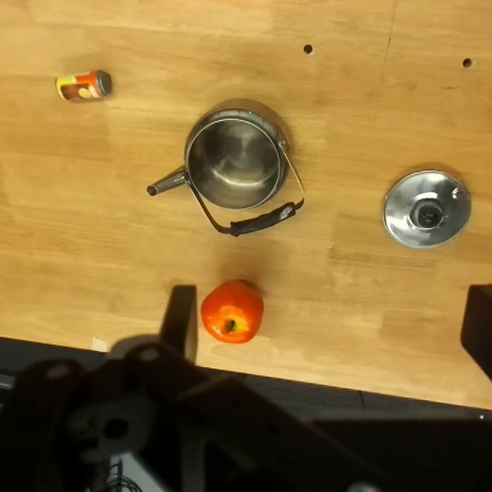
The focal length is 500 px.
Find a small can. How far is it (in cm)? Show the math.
Pixel: (83, 87)
Edges: (58, 91), (111, 83)
Apparent span = sqrt((111 - 58)**2 + (91 - 83)**2) = 54 px
True span ~ 6.0 cm
Depth = focal length * true span / apparent span = 500 * 6.0 / 54 = 55.6 cm
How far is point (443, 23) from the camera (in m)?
0.490
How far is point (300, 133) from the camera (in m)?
0.565
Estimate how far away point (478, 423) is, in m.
0.095
